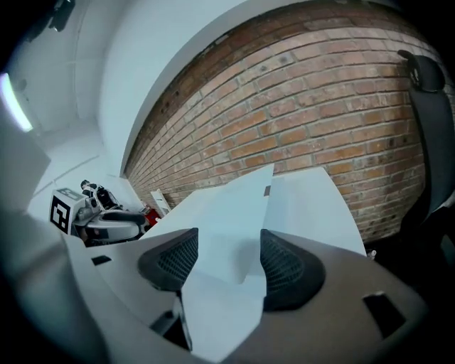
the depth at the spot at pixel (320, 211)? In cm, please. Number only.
19.9
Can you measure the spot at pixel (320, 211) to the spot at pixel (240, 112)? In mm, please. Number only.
449
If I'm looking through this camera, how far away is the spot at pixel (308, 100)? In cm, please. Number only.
28.1
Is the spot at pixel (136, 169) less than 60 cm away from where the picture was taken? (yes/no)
No
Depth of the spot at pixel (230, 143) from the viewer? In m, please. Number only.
0.506
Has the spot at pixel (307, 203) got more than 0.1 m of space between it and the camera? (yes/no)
Yes
